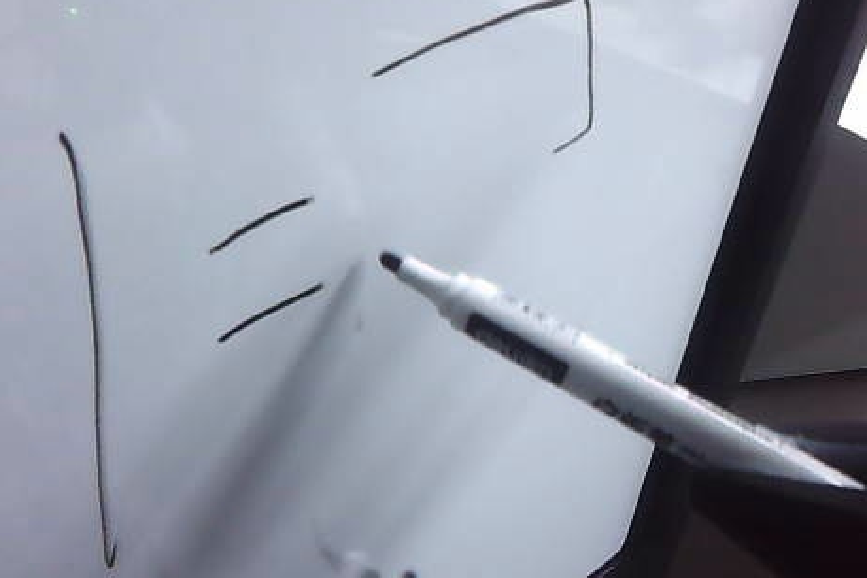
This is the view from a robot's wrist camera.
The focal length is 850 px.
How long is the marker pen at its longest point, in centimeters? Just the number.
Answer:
11.9
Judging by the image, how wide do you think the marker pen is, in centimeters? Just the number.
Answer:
1.4
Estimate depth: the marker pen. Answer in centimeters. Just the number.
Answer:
20.9
